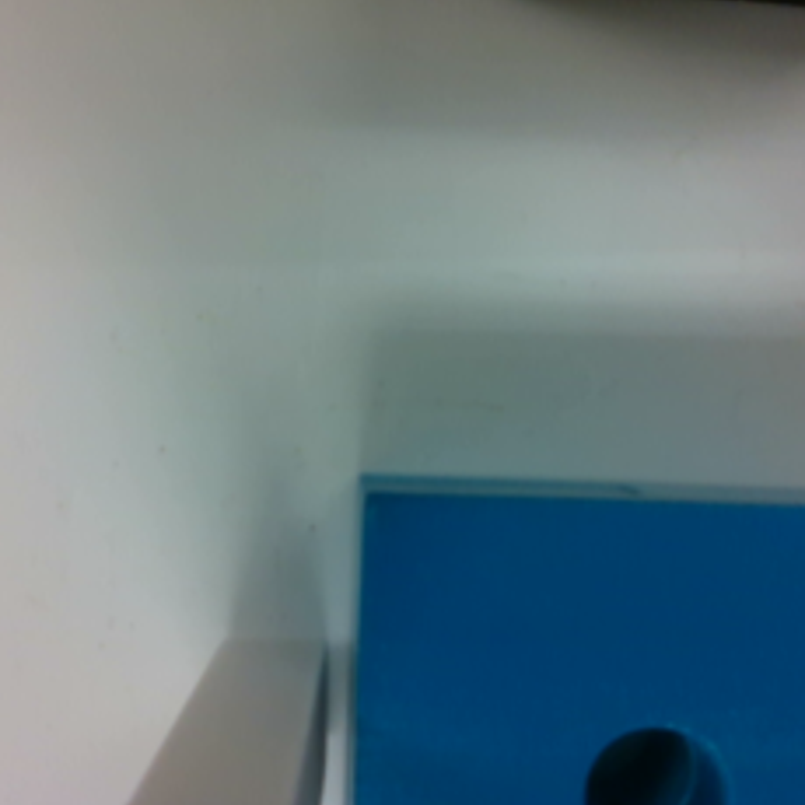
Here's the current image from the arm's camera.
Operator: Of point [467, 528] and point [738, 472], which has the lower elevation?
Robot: point [738, 472]
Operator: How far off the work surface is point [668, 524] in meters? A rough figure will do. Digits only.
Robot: 0.03
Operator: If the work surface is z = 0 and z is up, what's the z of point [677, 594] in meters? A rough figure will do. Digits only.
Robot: 0.03
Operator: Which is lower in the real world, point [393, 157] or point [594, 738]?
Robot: point [393, 157]
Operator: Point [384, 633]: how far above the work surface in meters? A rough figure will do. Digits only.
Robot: 0.03
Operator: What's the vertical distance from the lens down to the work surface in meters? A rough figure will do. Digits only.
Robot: 0.15
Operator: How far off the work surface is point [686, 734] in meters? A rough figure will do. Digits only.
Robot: 0.03
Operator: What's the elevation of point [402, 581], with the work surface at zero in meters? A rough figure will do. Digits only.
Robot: 0.03
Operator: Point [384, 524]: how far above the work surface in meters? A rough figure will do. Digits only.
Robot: 0.03
